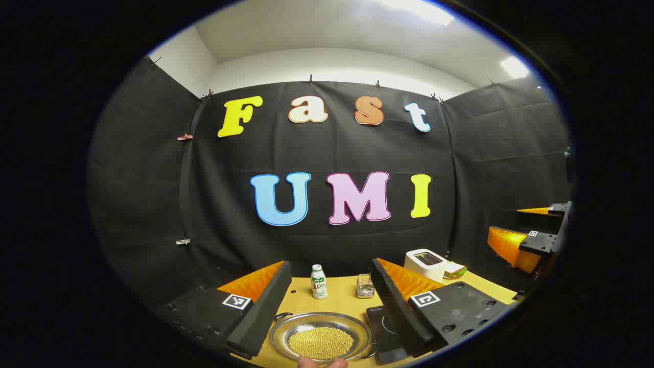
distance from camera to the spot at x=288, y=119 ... 89.9 centimeters
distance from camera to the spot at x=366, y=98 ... 94.5 centimeters
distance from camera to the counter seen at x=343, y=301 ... 52.6 centimeters
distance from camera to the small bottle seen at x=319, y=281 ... 55.5 centimeters
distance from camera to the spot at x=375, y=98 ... 94.5 centimeters
